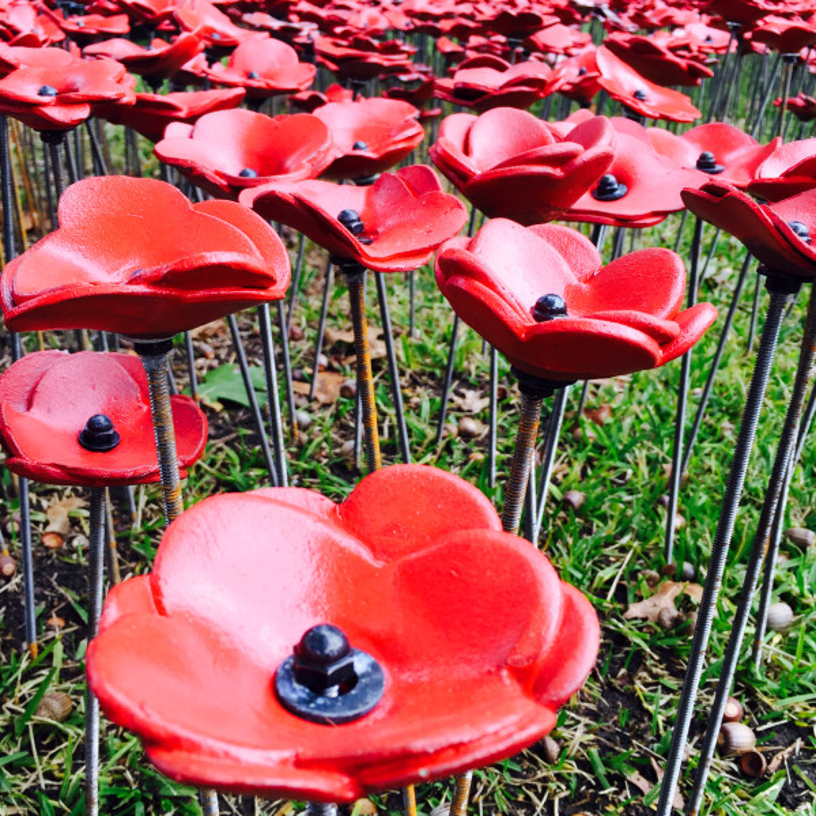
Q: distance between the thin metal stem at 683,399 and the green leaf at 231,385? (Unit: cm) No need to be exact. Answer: 40 centimetres
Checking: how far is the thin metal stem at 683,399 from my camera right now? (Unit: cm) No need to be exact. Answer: 82 centimetres
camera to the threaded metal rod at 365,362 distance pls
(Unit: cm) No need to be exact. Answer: 67 centimetres
